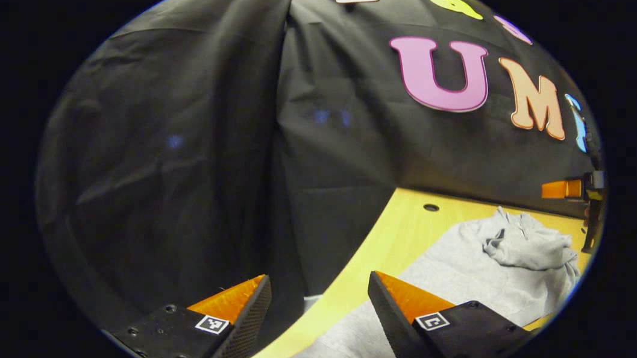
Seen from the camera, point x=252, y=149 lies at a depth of 49.9 cm.
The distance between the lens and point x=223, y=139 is 39.3 cm.
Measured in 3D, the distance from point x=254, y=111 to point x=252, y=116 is 1.7 cm.
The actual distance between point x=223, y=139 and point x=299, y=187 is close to 37.1 cm.
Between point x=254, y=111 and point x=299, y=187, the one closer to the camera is point x=254, y=111.
